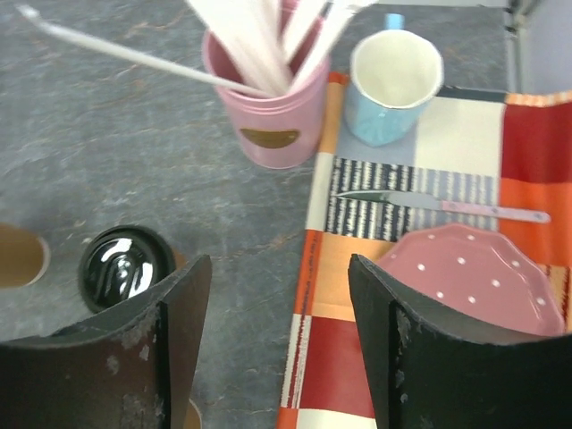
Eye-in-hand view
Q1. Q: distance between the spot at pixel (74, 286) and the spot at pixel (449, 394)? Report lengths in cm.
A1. Approx. 44.5 cm.

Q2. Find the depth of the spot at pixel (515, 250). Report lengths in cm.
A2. Approx. 36.4 cm.

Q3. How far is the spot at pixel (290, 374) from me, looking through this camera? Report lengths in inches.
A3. Approx. 14.2 in.

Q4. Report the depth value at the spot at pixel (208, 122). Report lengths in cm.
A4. Approx. 44.5 cm.

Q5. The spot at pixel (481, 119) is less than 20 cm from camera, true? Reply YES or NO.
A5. NO.

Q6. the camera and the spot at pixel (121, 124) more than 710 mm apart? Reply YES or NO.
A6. NO.

